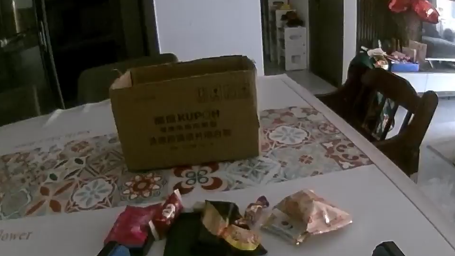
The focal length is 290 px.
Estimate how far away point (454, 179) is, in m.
1.553
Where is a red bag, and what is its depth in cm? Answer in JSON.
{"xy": [133, 227], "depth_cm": 31.8}
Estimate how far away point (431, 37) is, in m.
2.514
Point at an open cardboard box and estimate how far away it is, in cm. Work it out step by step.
Position in the image: (186, 113)
Opposite edges: (114, 122), (257, 105)
Span in pixels = sqrt((257 - 114)**2 + (122 - 105)**2) = 144 px
Actual span ~ 22.6 cm
Distance from the camera = focal length * actual span / span in pixels = 290 * 22.6 / 144 = 45.5 cm
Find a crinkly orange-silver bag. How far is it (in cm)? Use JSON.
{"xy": [309, 216], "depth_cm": 32.1}
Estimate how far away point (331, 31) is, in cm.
300.7
